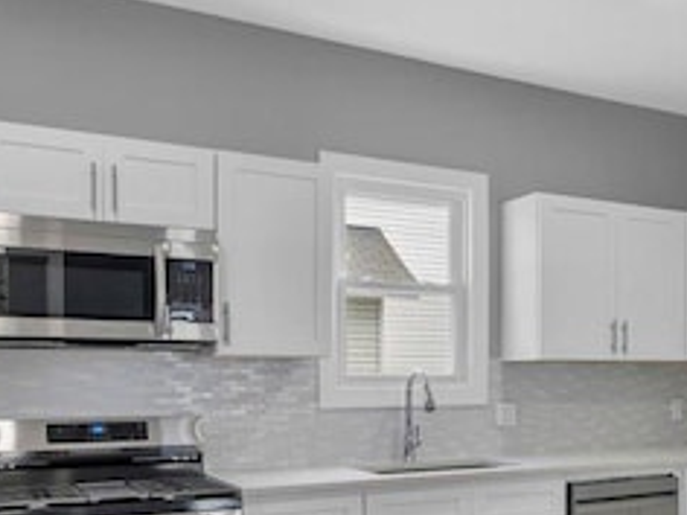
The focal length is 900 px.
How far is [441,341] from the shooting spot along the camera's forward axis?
14.7 feet

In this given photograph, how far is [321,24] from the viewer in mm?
4176

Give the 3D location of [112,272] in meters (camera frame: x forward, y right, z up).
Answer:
(3.45, -0.82, -0.07)

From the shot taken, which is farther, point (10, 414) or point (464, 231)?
point (464, 231)

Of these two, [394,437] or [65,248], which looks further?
[394,437]

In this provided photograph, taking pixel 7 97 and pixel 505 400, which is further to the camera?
pixel 505 400

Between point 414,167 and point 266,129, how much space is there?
73 centimetres

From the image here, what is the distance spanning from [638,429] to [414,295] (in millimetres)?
1577

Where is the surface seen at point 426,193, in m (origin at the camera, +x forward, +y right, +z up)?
(4.53, 0.43, 0.30)

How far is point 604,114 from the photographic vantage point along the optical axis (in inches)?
199

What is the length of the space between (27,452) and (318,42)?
219 cm

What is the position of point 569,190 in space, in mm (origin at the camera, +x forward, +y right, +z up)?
(4907, 1245, 361)

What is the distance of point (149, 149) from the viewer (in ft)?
11.8

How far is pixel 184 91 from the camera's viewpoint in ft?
13.4

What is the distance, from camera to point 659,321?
182 inches

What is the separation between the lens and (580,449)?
468 centimetres

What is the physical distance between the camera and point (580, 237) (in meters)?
4.50

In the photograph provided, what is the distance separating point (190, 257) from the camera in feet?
11.6

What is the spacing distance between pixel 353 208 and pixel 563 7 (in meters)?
1.31

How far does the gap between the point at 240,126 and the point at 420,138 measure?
0.90 meters

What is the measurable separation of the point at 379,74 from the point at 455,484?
6.56 ft
